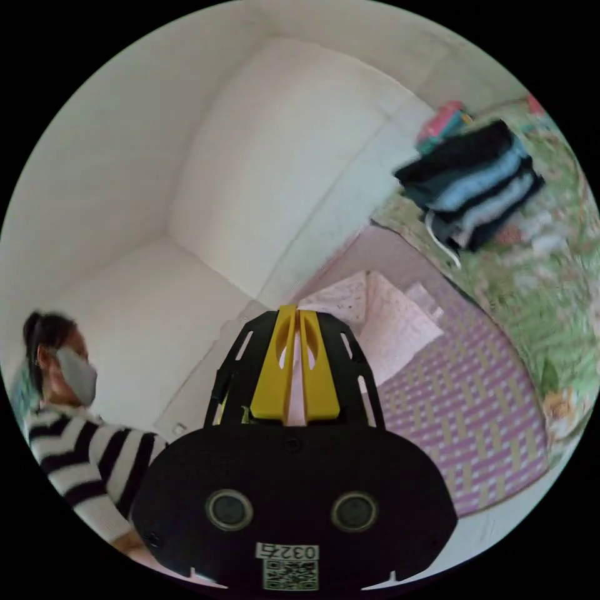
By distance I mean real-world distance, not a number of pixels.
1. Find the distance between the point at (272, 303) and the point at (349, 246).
135 cm
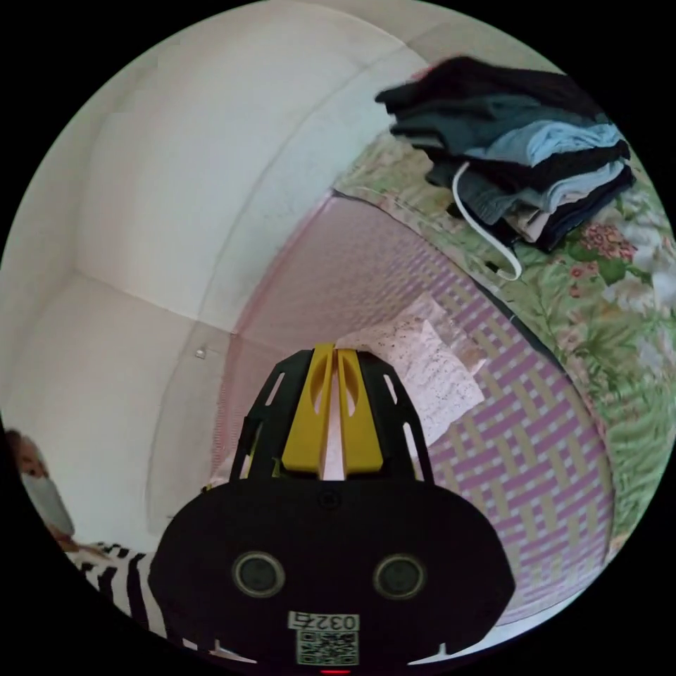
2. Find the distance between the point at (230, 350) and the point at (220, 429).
81 cm
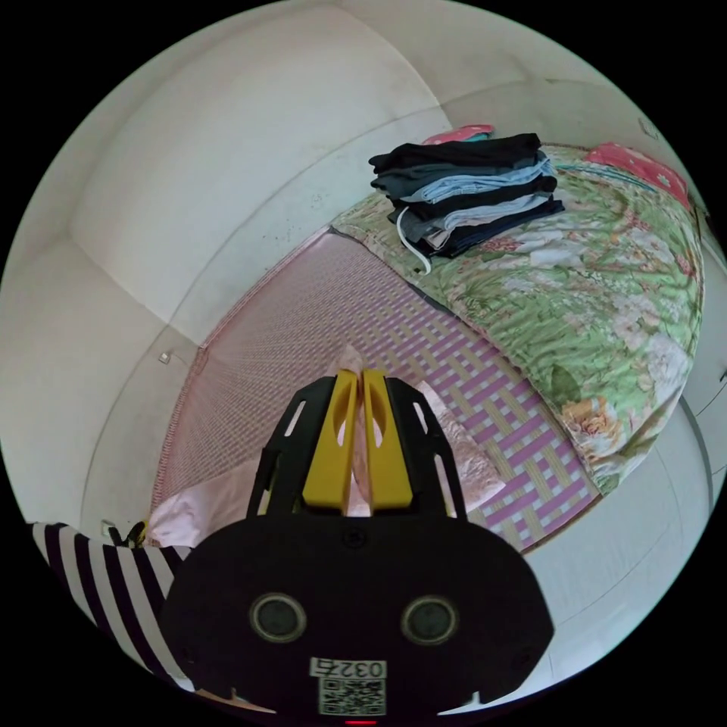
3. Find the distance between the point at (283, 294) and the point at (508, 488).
132 cm
